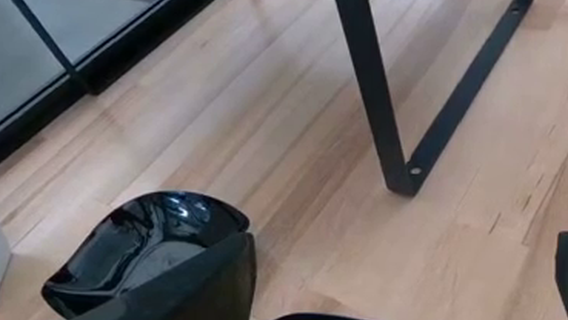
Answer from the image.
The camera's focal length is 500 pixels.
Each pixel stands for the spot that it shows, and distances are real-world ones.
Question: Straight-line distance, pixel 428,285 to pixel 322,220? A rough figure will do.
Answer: 7 cm.

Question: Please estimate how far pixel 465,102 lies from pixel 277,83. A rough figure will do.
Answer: 15 cm.

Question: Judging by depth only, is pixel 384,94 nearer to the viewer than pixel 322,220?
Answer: Yes.

